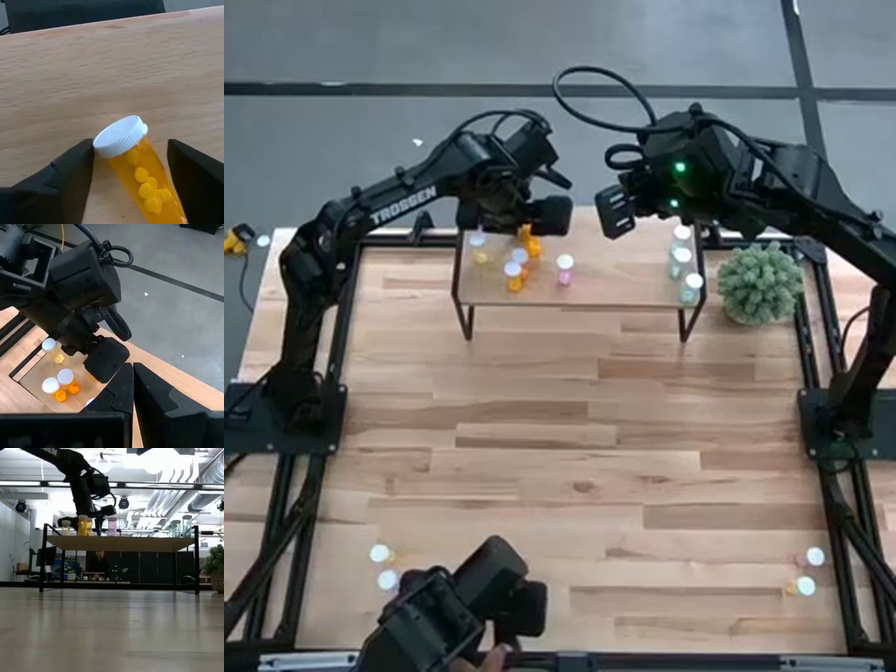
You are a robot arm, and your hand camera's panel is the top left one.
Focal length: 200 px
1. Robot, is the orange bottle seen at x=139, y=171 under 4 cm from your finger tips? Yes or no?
Yes.
